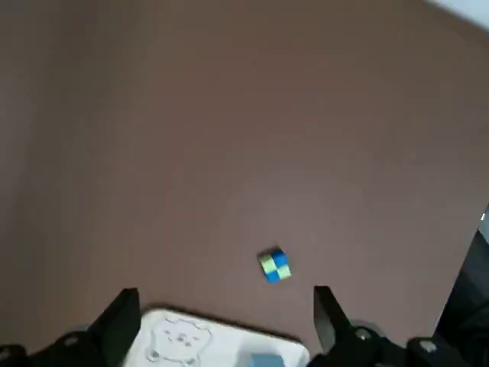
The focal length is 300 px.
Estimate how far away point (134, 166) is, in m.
0.440
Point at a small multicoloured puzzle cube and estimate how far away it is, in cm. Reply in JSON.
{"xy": [273, 263], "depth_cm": 48.4}
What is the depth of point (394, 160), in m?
0.507
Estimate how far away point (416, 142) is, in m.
0.509
